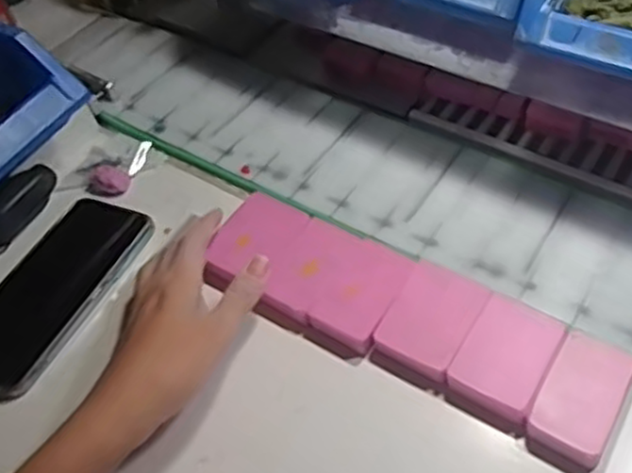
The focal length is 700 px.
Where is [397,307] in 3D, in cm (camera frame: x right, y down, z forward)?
(5.4, 4.5, 45.5)

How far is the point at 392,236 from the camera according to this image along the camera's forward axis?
50.0cm

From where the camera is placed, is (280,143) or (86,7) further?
(86,7)

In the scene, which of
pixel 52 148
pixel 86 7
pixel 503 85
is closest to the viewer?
pixel 503 85

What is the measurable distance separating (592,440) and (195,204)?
0.338 metres

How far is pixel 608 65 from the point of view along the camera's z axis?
0.398 m

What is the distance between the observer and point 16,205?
54.8 centimetres

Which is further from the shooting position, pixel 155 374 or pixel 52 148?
pixel 52 148

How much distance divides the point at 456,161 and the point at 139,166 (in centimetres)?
26.1

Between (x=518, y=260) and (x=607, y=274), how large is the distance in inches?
2.40

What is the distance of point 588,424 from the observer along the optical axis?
39.5cm

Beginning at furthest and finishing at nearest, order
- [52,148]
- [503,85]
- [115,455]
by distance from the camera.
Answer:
[52,148]
[503,85]
[115,455]

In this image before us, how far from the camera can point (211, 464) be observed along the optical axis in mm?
435

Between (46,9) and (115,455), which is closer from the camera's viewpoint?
(115,455)

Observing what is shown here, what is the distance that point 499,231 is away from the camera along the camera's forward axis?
491 millimetres

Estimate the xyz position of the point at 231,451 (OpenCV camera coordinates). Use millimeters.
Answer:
(-46, 123, 437)

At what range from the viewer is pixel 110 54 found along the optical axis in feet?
2.298

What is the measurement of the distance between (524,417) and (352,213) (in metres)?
0.190

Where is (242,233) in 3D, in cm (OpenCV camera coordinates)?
(-5.0, -0.4, 51.1)

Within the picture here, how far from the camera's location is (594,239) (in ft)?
1.557

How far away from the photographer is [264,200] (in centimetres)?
53.3

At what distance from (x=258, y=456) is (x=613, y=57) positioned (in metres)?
0.318

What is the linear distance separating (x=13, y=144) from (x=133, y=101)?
0.132 metres
